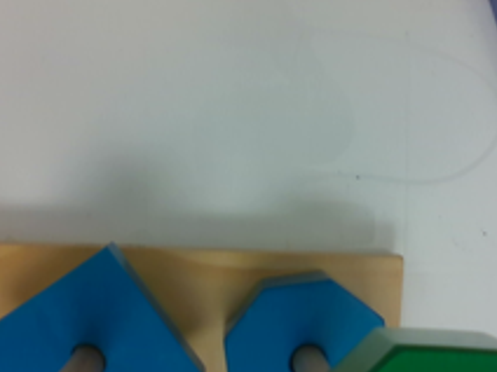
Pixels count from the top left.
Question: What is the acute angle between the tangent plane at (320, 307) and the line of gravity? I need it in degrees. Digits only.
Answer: 88

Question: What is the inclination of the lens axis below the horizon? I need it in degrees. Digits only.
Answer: 88

